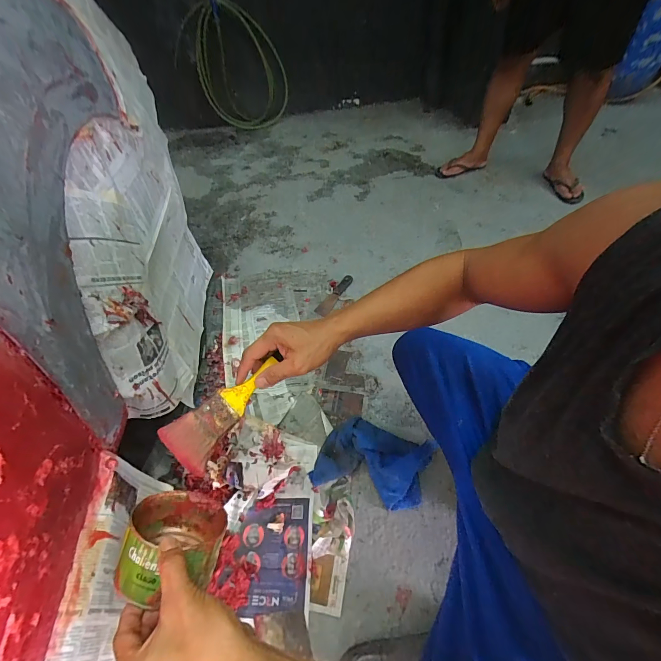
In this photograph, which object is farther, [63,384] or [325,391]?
[325,391]

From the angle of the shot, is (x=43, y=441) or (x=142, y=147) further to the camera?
(x=142, y=147)

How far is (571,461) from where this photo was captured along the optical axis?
0.24 m

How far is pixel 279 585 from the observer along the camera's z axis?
2.209 feet

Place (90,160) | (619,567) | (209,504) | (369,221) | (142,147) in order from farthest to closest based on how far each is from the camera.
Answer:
(369,221), (142,147), (90,160), (209,504), (619,567)

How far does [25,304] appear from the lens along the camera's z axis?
0.41m

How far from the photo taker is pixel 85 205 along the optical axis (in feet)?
1.91

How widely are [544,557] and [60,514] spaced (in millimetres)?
554

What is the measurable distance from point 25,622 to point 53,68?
78.6 centimetres

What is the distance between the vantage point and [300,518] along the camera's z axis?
74.0 centimetres

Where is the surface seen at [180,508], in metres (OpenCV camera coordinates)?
(-0.189, 0.223, 0.416)

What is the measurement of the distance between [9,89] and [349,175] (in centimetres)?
158.1

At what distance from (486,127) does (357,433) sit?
1.59 metres

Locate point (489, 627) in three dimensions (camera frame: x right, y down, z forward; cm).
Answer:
(16.2, 30.2, 33.7)

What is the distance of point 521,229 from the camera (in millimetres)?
1359

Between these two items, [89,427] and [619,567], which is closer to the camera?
[619,567]

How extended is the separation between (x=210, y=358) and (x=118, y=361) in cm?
41.4

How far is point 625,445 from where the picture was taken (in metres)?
0.20

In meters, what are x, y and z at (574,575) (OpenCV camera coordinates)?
(0.159, 0.160, 0.216)

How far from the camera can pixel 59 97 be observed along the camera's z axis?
1.764 ft

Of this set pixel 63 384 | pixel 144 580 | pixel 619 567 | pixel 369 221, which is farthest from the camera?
pixel 369 221

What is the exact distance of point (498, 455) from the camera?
1.200 feet

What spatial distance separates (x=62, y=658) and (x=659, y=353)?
2.245 feet
